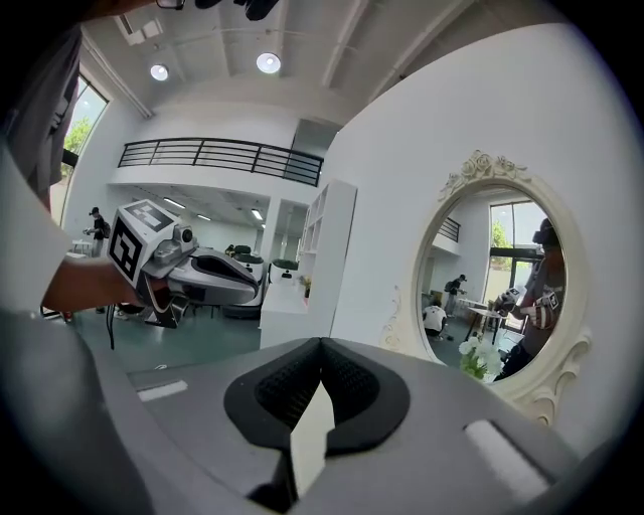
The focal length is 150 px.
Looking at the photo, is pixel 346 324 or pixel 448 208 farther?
pixel 346 324

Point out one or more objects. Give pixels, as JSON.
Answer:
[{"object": "mirror", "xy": [500, 302]}]

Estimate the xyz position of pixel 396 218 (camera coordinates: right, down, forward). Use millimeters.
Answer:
(363, -194, 692)

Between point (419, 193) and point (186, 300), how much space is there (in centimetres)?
77.7

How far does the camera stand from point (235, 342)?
1.63 m

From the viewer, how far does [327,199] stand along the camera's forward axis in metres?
1.22

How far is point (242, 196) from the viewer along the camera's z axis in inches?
134.94

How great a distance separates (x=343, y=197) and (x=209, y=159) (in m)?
3.96

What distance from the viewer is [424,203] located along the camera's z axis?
521 mm

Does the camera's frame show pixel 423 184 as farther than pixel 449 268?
Yes

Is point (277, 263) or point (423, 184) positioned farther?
point (277, 263)

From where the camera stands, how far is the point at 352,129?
5.573ft

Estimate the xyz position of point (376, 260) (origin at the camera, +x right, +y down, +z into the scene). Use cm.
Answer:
(30.1, 1.1, 82.5)

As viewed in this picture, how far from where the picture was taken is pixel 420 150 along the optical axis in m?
0.55

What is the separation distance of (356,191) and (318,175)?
282.0 centimetres

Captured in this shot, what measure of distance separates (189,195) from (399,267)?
535.8cm

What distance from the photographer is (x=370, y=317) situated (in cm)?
78.5

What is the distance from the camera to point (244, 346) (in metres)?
1.60
